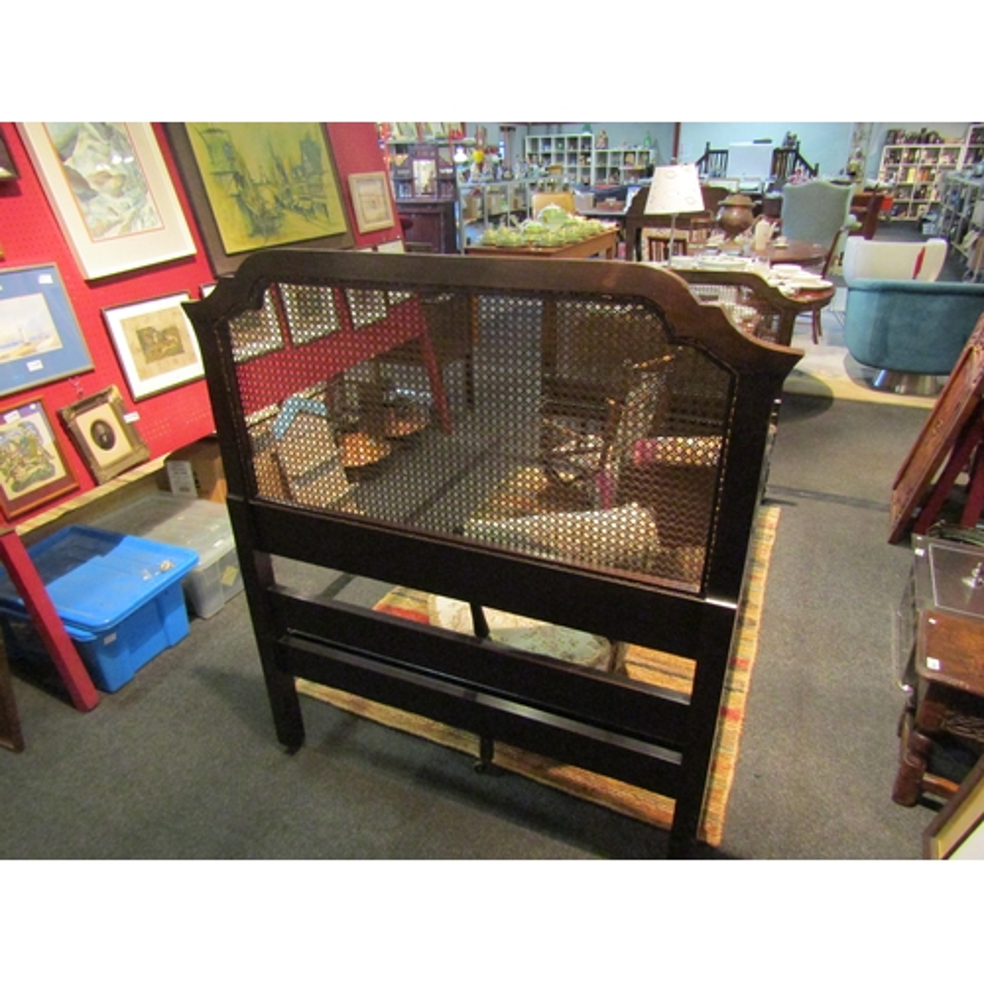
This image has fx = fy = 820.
**Question:** From this vantage point, how far off is the bed headboard? In centimeters, please. A rough figure will do. Answer in JSON.
**Answer:** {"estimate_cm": 144}

**Question:** Which one is closer to the lens, the table lamp or the woven cane mesh near (x=489, y=422), in this image? Answer in JSON.
**Answer:** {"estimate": "woven cane mesh"}

**Question:** quick check: the white storage box near (x=193, y=536) or the dark wood frame near (x=500, y=575) closer to cam? Answer in JSON.
**Answer:** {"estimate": "dark wood frame"}

